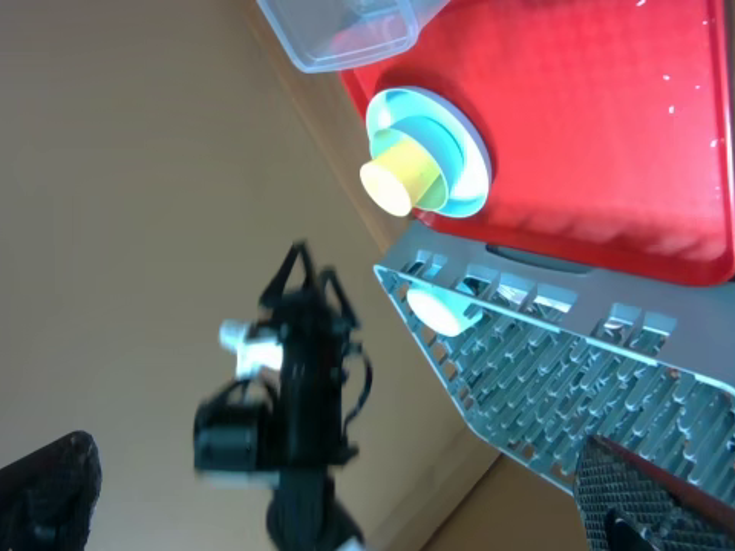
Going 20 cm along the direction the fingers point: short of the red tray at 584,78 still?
yes
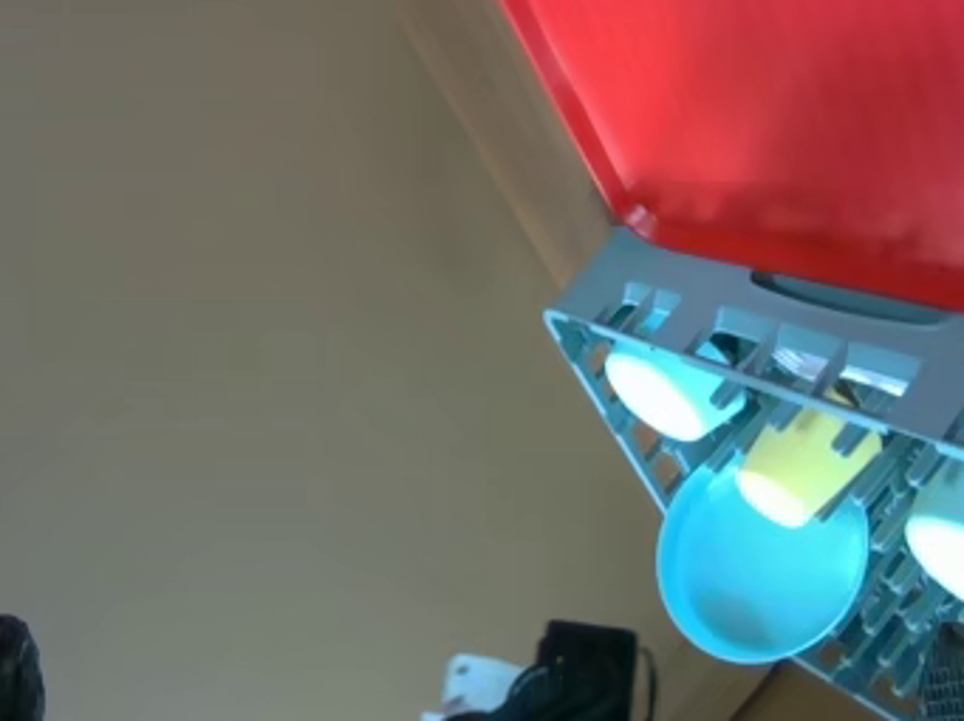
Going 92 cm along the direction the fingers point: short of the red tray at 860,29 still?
no
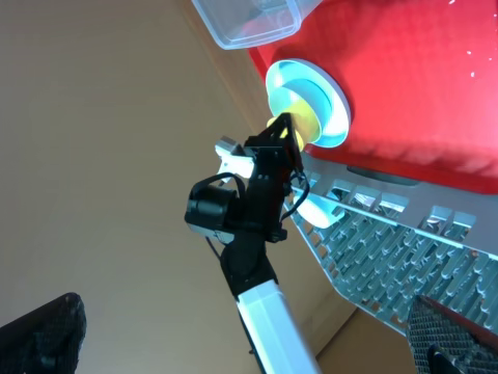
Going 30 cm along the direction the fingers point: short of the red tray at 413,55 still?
yes
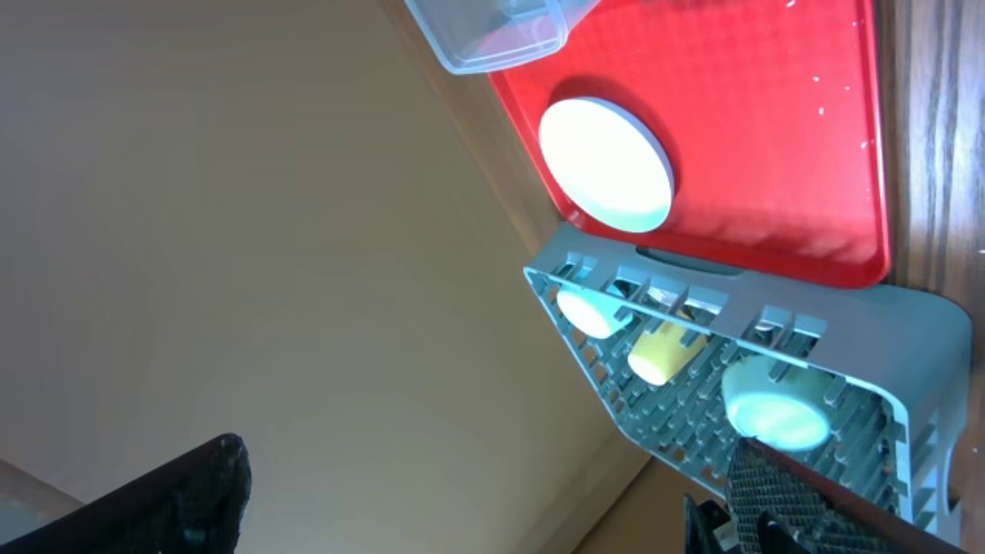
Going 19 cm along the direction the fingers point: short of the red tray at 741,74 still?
yes
